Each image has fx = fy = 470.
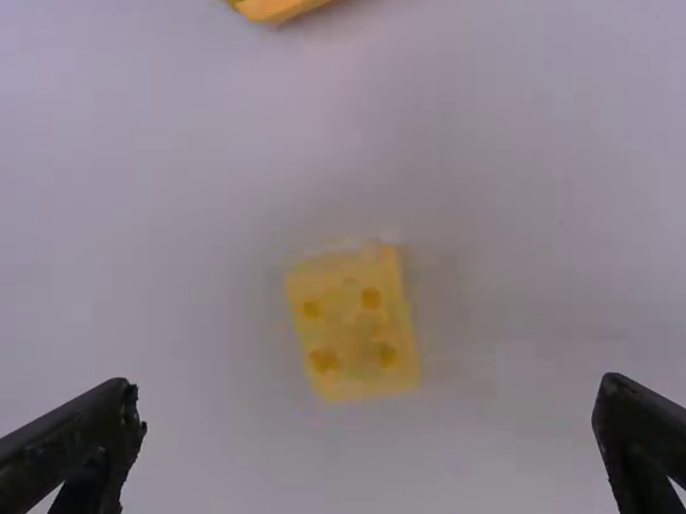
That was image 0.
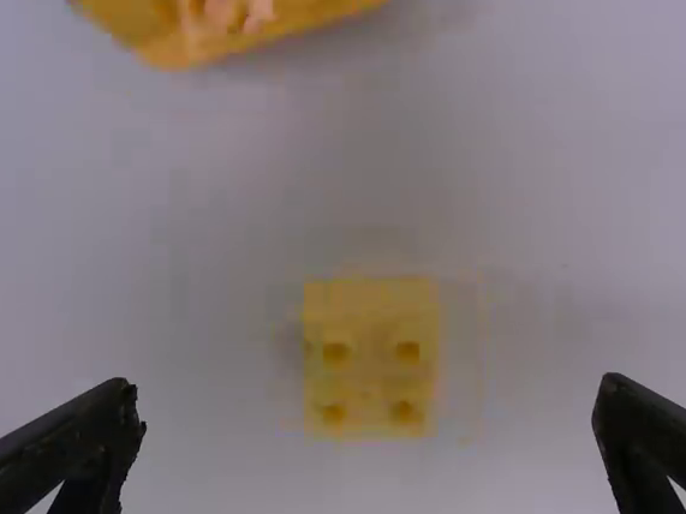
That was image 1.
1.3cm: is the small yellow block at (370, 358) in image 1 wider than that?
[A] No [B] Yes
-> B
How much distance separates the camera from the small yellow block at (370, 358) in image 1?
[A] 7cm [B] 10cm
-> B
